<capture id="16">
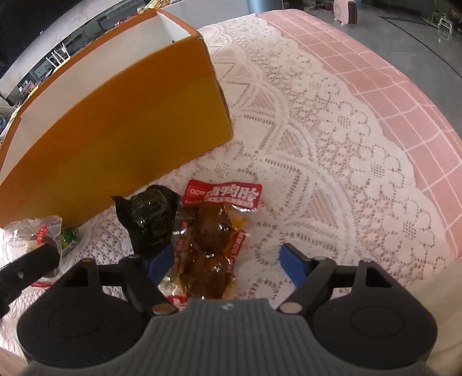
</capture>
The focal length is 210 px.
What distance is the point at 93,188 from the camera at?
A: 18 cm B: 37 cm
A
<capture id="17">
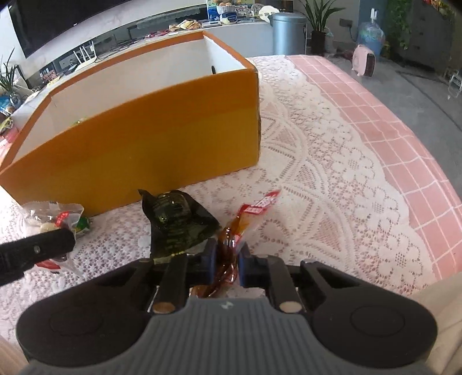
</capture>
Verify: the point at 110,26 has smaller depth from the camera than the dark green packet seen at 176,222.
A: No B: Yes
A
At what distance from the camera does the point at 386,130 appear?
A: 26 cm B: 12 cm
A
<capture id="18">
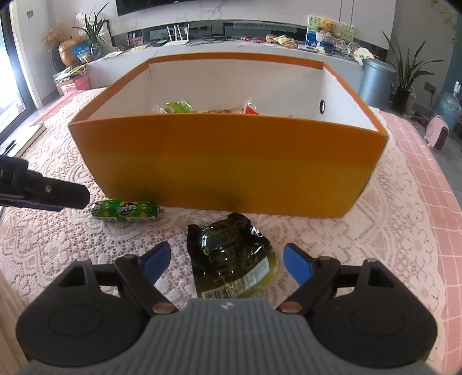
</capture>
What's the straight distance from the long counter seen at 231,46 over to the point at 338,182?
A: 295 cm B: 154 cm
B
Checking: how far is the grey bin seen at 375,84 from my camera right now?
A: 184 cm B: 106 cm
B
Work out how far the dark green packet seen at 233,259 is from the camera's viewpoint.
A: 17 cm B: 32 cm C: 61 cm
A
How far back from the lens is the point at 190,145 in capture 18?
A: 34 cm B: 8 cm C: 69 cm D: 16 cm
D
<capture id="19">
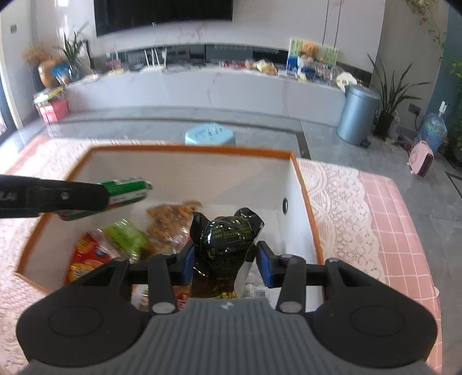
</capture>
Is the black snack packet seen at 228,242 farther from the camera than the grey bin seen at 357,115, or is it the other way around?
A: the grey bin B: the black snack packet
A
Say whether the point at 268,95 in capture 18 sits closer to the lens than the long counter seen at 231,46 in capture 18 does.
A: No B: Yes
B
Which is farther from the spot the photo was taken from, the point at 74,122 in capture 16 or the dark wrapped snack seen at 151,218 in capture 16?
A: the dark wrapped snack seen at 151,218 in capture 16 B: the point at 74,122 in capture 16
A
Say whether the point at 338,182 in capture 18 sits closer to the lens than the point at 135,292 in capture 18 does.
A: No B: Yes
A
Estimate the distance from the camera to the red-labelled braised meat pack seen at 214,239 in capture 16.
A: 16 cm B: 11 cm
A
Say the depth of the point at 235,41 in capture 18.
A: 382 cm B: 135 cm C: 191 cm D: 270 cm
B
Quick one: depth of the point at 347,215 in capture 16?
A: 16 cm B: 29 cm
A
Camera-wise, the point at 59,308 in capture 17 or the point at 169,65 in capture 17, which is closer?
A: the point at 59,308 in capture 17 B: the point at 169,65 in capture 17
A
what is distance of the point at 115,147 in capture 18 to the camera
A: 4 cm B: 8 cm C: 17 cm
C
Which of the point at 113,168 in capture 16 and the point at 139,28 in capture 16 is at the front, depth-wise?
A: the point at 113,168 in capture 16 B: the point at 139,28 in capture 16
A
